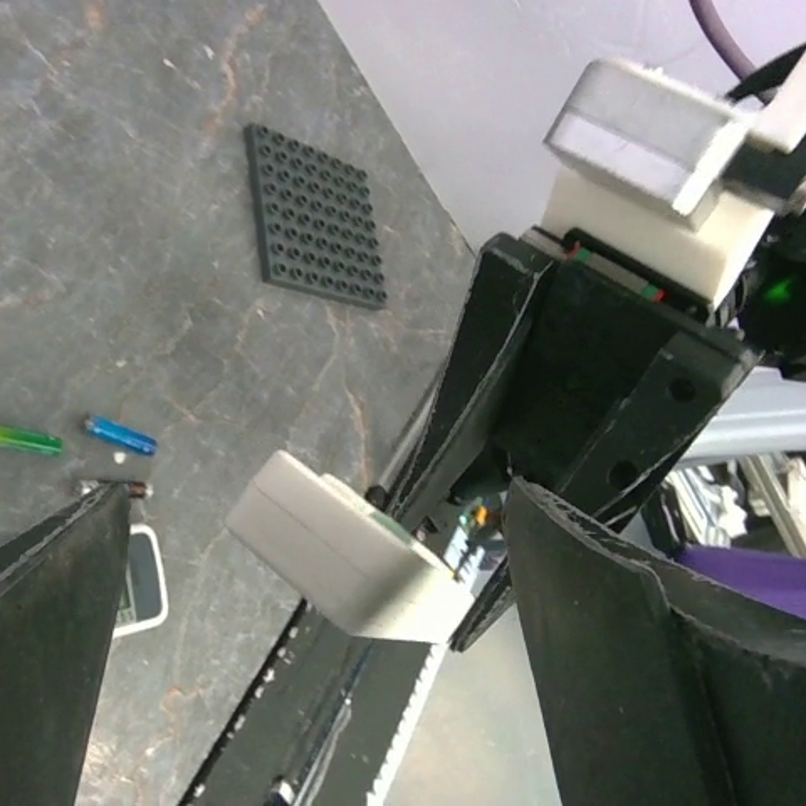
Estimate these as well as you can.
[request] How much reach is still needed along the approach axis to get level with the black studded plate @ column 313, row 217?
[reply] Estimated 15.5 in.
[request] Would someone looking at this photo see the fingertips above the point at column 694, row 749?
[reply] Yes.
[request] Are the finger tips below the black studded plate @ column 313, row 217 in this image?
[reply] Yes.
